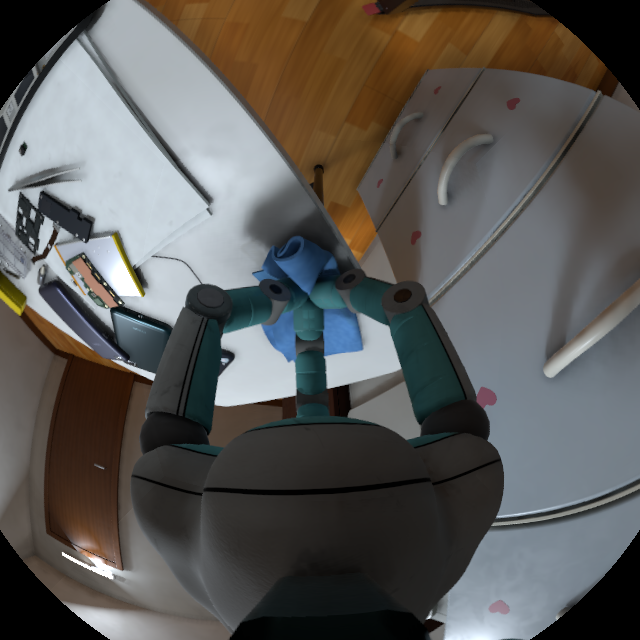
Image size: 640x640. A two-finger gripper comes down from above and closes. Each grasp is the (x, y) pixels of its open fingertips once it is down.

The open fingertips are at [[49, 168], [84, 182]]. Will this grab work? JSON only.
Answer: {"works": false, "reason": "slips"}

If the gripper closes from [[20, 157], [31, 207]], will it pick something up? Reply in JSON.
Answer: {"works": true}

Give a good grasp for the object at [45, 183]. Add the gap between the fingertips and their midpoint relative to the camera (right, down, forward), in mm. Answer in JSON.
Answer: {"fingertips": [[37, 161], [45, 197]], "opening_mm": 29, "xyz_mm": [-185, -93, 46]}

